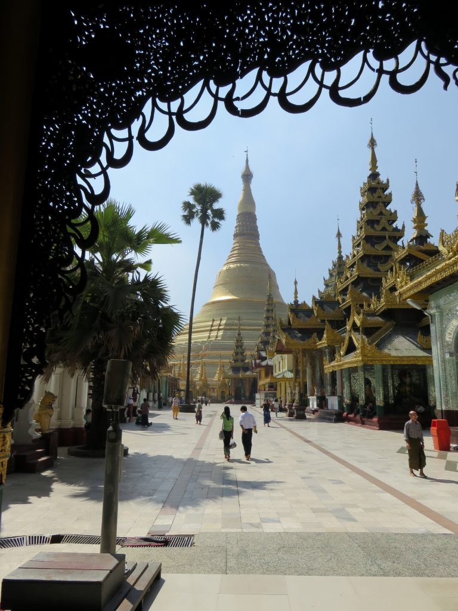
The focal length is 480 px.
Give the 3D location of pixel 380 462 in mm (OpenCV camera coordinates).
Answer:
(3653, 3782, 11492)

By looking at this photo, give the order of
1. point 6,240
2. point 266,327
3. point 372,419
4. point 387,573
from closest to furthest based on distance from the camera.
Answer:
point 6,240 < point 387,573 < point 372,419 < point 266,327

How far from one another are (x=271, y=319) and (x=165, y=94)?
61349 millimetres

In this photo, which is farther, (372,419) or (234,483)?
(372,419)

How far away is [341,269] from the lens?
46094 mm

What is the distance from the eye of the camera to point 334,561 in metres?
4.68

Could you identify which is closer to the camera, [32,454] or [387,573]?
[387,573]

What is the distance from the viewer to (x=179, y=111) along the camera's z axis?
3.04m

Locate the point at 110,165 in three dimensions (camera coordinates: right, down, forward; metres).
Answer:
(-0.75, -0.89, 3.04)

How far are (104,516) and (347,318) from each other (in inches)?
1106

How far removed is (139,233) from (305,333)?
73.0 ft

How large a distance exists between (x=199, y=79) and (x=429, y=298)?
14991 mm

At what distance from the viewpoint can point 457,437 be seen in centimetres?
1355

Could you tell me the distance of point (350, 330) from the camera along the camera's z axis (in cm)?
2452

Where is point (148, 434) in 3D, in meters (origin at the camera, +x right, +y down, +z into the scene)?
(-3.28, 5.22, 19.39)

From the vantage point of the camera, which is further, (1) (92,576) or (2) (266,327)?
(2) (266,327)

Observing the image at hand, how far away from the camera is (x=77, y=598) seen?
2.89 meters

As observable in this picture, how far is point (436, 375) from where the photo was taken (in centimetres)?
1555

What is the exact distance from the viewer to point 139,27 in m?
2.98

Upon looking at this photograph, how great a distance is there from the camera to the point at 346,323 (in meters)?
31.4

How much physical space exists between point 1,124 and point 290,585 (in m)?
4.03

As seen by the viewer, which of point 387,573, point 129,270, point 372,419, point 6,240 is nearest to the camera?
point 6,240

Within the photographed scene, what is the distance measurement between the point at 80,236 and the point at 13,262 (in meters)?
0.42
